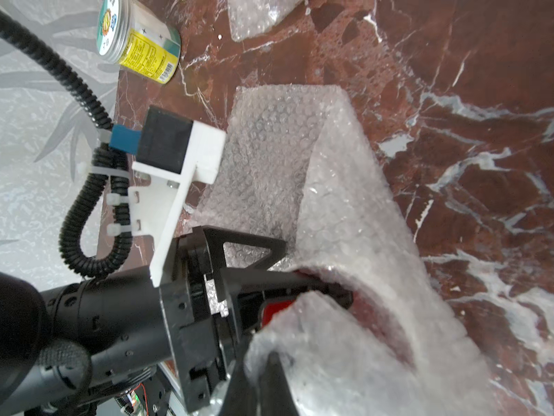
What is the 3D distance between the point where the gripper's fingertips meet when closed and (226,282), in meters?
0.026

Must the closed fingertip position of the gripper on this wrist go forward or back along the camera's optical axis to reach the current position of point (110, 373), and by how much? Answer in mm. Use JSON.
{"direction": "forward", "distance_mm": 22}

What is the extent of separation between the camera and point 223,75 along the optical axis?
287 millimetres

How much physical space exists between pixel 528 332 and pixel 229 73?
1.067 feet

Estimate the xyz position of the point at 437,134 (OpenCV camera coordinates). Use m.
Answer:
(0.108, -0.046, 0.170)

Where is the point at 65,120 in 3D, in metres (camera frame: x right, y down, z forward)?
(-0.450, -0.173, 0.456)

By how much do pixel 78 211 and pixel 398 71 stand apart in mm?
228

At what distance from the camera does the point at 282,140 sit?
9.26 inches

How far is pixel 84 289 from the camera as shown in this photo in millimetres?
122

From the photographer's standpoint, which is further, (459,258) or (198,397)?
(459,258)

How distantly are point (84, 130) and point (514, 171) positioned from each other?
0.676 meters

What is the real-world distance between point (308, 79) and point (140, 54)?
0.244 m

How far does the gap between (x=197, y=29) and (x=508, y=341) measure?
427mm

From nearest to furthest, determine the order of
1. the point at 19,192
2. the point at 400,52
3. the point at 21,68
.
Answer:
1. the point at 400,52
2. the point at 21,68
3. the point at 19,192

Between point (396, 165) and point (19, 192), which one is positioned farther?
point (19, 192)

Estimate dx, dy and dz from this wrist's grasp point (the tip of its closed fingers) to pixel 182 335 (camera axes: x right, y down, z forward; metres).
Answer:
(-0.036, 0.005, 0.012)

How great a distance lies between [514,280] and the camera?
0.148 m

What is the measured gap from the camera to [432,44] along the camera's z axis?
173 mm

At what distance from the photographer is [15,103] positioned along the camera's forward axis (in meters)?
0.394

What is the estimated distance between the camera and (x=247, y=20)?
0.834 ft

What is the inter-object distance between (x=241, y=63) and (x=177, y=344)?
272mm

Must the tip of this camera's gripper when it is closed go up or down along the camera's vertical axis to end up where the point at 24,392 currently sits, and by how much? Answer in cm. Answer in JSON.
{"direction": "down", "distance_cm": 2.9}

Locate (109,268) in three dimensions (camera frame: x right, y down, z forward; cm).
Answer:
(-9.6, 3.2, 12.5)

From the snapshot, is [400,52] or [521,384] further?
[400,52]

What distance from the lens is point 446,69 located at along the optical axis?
0.168 metres

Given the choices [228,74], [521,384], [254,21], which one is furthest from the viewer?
[228,74]

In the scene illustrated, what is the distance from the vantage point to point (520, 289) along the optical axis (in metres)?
0.147
